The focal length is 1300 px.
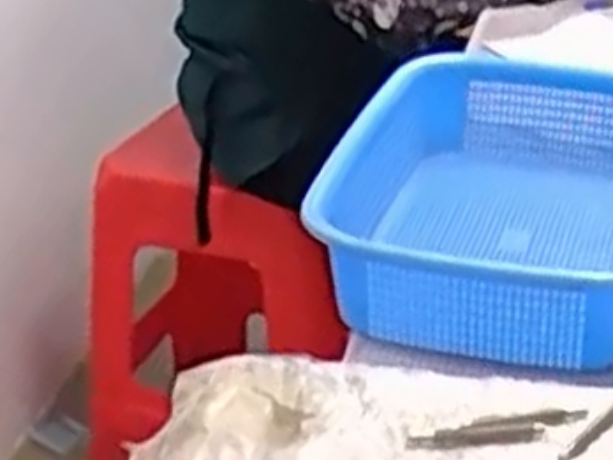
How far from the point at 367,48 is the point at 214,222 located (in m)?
0.31

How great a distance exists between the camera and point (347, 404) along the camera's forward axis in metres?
0.60

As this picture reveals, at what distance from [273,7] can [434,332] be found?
720mm

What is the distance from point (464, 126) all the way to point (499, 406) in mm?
347

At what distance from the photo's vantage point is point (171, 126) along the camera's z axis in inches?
61.10

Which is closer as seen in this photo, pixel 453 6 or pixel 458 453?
pixel 458 453

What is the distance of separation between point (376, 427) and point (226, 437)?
0.221 ft

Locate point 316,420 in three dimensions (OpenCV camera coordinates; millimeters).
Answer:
(4, 85, 577)

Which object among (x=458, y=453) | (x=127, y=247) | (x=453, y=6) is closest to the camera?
(x=458, y=453)

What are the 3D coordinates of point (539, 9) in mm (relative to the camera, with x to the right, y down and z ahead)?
(221, -209, 1233)

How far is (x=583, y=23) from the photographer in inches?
47.75

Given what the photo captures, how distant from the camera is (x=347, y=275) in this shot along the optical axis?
0.69 meters

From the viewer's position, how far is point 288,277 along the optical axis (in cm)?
146.7

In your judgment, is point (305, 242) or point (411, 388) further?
point (305, 242)

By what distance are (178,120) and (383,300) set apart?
88.9cm

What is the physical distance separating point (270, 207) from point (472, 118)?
1.889ft

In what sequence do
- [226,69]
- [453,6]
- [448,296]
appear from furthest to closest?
[226,69]
[453,6]
[448,296]

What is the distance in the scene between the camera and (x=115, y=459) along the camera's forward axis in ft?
5.52

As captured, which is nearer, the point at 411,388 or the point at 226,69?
the point at 411,388

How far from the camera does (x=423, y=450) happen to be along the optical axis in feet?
1.83

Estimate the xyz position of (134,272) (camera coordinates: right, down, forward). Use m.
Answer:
(-0.208, 0.052, 1.604)

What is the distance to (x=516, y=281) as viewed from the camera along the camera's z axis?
2.123ft

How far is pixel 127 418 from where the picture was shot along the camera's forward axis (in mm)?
1651
